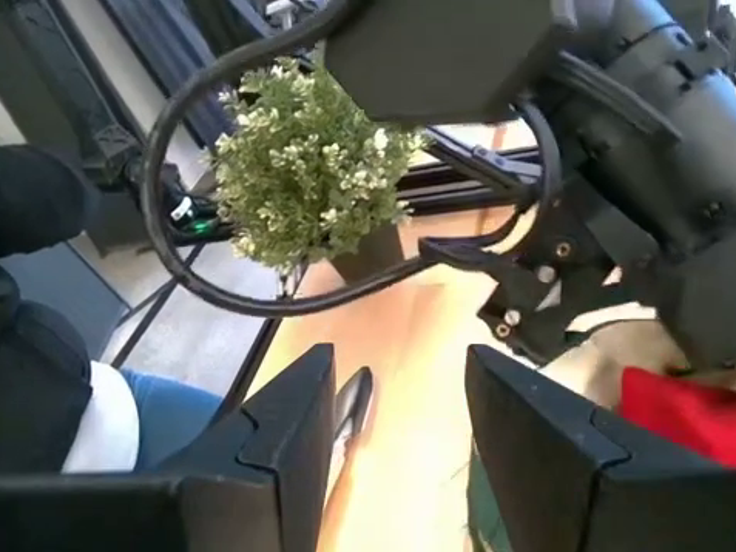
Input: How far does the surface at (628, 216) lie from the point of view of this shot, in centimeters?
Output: 16.4
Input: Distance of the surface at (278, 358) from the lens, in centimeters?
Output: 46.8
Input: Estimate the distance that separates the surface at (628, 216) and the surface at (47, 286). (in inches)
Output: 84.0
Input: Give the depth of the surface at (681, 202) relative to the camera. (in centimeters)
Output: 15.3
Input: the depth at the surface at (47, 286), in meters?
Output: 1.857
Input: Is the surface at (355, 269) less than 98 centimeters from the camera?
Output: yep
